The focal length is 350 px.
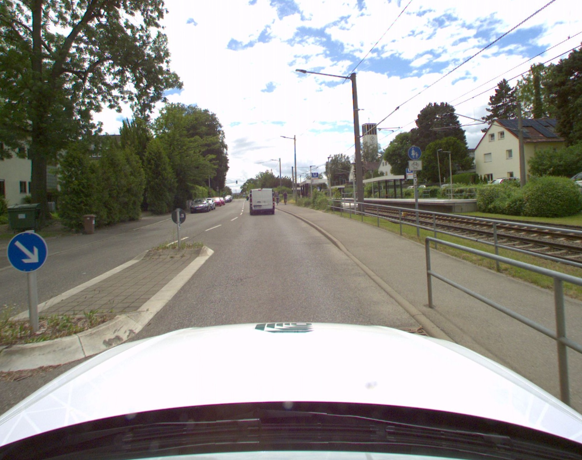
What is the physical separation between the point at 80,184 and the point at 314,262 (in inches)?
585

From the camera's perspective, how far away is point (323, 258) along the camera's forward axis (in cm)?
810

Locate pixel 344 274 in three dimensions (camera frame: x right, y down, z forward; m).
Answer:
(0.96, 0.79, 6.53)

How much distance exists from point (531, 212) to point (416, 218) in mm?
6582

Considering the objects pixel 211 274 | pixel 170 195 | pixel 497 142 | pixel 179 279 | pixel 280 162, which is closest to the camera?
pixel 179 279

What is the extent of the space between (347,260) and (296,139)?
37.6 metres

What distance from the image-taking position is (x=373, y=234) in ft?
37.3

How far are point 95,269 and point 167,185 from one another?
27.2 m

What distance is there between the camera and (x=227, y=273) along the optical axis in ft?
22.4

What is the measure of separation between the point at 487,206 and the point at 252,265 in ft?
74.5

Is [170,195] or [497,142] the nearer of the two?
[170,195]

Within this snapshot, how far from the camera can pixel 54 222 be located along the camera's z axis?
19779mm

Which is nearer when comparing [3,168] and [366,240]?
[366,240]

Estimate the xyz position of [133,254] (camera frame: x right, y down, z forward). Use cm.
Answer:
(-434, 65, 946)

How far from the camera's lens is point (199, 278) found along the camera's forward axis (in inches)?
249

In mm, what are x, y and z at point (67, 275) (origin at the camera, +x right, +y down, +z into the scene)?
(-4841, 950, 7440)

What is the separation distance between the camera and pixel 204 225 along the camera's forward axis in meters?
17.7

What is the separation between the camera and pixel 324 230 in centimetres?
1246

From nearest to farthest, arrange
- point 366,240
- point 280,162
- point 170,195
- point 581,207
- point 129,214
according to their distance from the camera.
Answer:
point 366,240
point 581,207
point 129,214
point 170,195
point 280,162

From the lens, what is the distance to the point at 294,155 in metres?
43.2

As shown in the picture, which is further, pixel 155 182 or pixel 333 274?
pixel 155 182

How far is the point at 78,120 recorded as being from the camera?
64.2ft

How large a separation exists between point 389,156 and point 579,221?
58.5 metres
